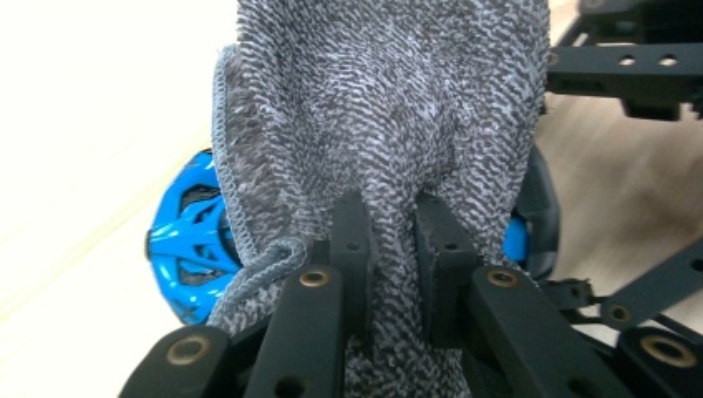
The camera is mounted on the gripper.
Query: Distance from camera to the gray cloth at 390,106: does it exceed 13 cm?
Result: Nope
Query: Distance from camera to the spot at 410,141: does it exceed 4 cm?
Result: Yep
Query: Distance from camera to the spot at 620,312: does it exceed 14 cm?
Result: Nope
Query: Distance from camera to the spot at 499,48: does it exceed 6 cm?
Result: Yep
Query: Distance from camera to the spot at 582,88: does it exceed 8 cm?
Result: Yep
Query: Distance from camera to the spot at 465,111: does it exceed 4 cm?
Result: Yep
